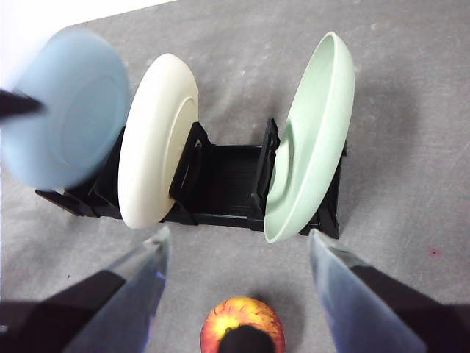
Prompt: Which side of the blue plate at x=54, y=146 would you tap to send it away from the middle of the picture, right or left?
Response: right

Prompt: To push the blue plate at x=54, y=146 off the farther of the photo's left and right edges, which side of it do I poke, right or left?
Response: left

